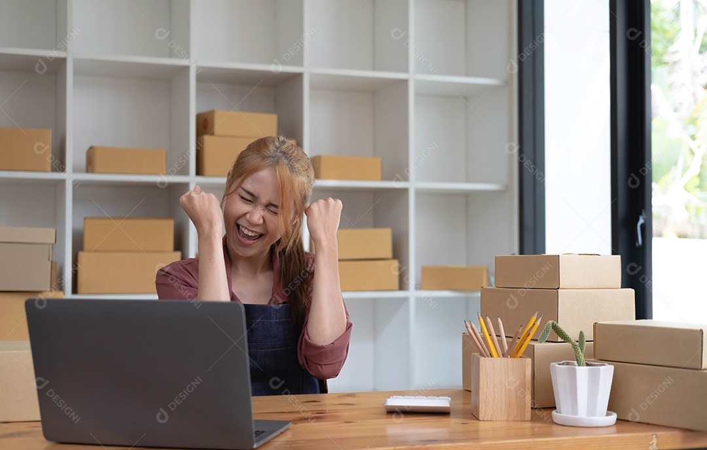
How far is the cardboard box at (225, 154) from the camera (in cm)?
287.3
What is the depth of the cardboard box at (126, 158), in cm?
279.7
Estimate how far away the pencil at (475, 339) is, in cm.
140.4
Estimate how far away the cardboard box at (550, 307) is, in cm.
153.6
